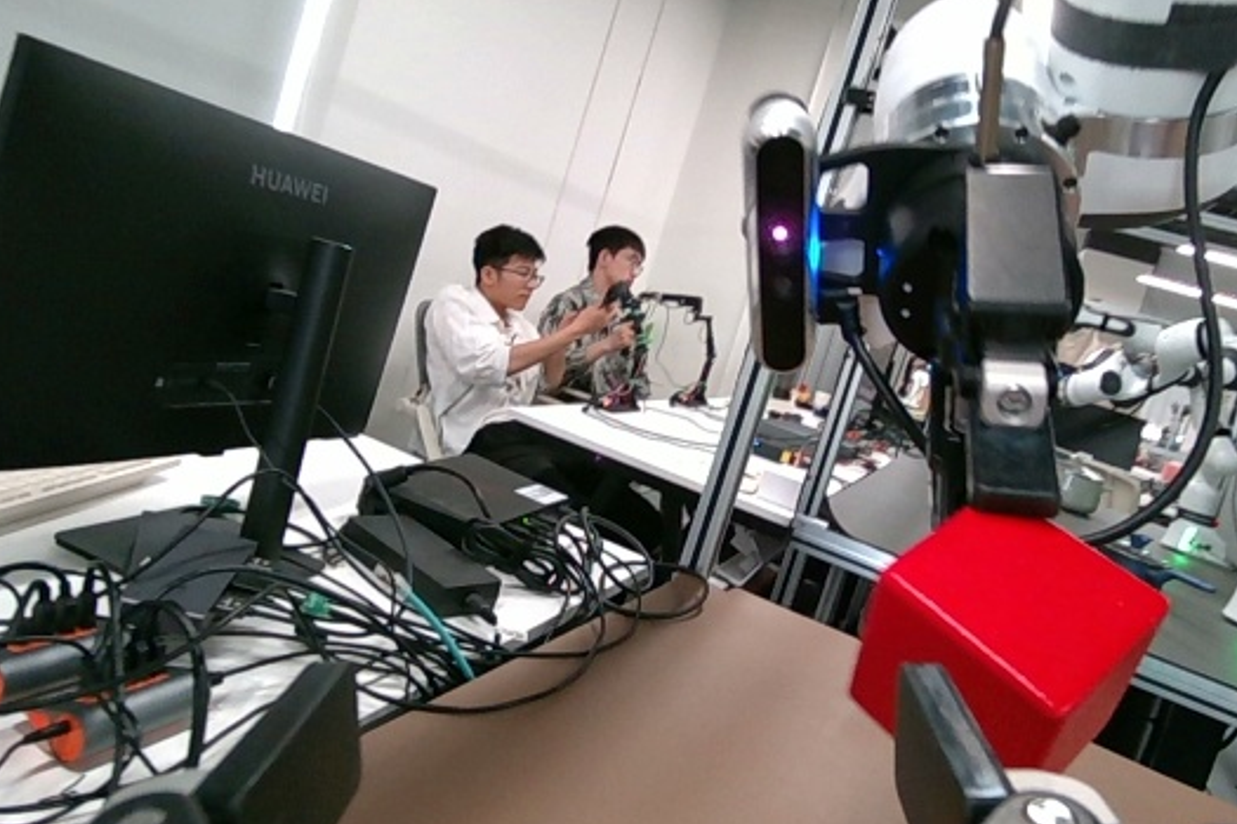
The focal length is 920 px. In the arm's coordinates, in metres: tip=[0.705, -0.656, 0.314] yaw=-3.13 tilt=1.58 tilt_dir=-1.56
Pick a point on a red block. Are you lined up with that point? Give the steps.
Red block: pixel (1009, 629)
Where the gripper would land if lowered straight down: below the image
Offset right in the image ≈ 0.101 m
Offset up in the image ≈ 0.081 m
Image right, in the arm's axes = (cos(yaw), sin(yaw)) = (cos(-3.13), sin(-3.13)) = (-1.000, -0.012)
Image up, in the arm's axes = (-sin(yaw), cos(yaw)) = (0.012, -1.000)
Move = offset right × image right + offset up × image up = 0.101 × (-1.000, -0.012) + 0.081 × (0.012, -1.000) = (-0.100, -0.082) m
Goal = tip + move = (0.705, -0.656) + (-0.100, -0.082) = (0.605, -0.738) m
Length of the move = √((-0.100)² + (-0.082)²) = 0.129 m
Lined up (within 0.02 m)? 0.129 ≥ 0.02, so no
